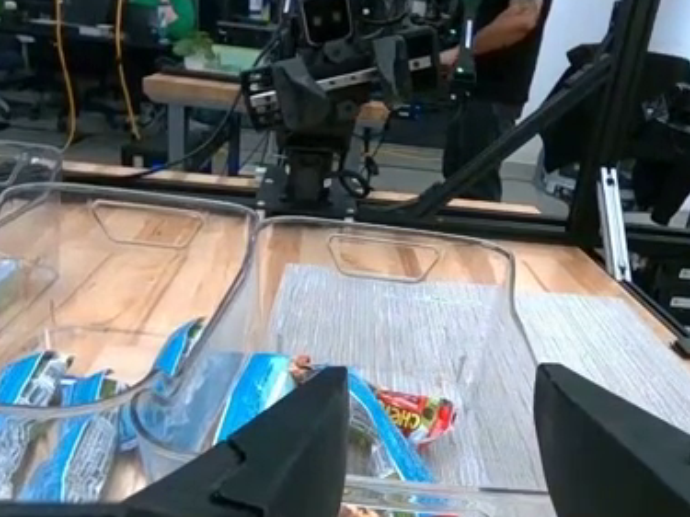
nearer to lens (pixel <624, 37> / pixel <389, 466>) ... Pixel <389, 466>.
measured depth of pixel <115, 387> ... 359 mm.
pixel <330, 422> distance from viewpoint ... 86 mm.
depth to pixel <297, 46> ... 577 mm.
depth of pixel <584, 80> ... 700 mm.
